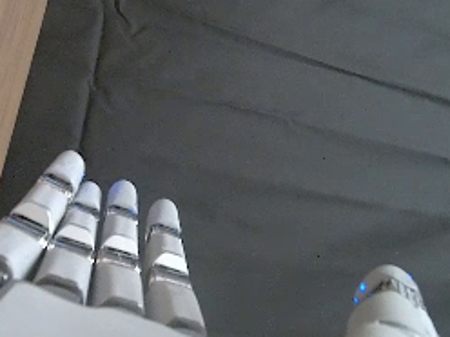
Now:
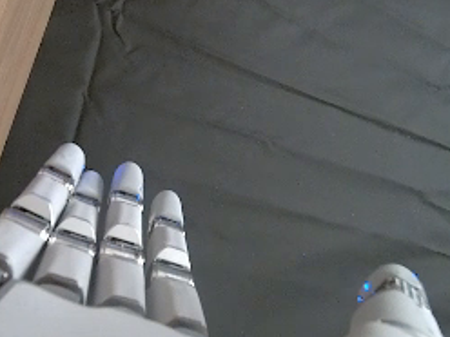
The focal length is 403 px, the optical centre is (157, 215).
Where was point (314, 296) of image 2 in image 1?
[345, 281]
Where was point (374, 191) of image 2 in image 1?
[405, 164]
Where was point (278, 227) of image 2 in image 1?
[303, 211]
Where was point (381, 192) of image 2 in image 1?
[413, 166]
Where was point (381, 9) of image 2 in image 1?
out of view
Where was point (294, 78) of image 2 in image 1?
[314, 49]
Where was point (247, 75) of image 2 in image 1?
[263, 49]
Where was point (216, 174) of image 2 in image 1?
[235, 159]
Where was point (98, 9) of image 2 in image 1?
out of view
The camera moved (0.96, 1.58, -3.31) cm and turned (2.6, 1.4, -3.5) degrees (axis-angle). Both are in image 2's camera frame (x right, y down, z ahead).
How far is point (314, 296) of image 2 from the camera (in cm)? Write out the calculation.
Same point in image 1: (345, 281)
Lens distortion: small, but non-square pixels can throw off triangulation
Depth: about 62.5 cm
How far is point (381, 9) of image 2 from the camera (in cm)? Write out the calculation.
Same point in image 1: out of view, so can't triangulate
Depth: about 66.2 cm
